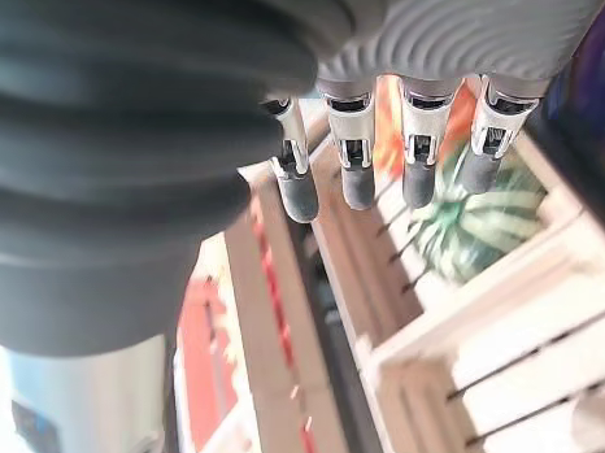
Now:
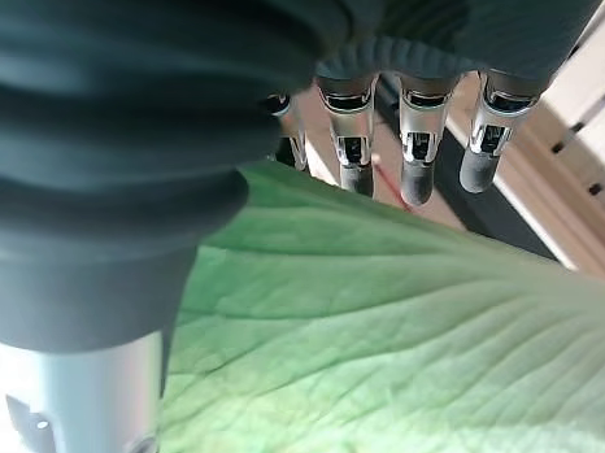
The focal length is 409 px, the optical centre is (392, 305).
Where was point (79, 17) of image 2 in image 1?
on the gripper
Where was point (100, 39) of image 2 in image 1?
on the gripper
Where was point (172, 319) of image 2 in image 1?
on the gripper
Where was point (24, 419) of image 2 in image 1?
on the gripper
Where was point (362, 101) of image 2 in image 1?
on the gripper
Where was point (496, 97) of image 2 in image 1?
on the gripper
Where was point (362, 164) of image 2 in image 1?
on the gripper
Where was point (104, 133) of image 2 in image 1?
on the gripper
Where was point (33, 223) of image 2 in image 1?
on the gripper
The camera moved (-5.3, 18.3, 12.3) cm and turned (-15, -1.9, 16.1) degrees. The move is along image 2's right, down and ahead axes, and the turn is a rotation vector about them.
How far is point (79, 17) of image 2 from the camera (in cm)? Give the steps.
In image 1: it moves with the camera, so can't triangulate
Depth ≈ 3.7 cm
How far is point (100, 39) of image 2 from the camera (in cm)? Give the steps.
In image 1: it moves with the camera, so can't triangulate
Depth ≈ 3.8 cm
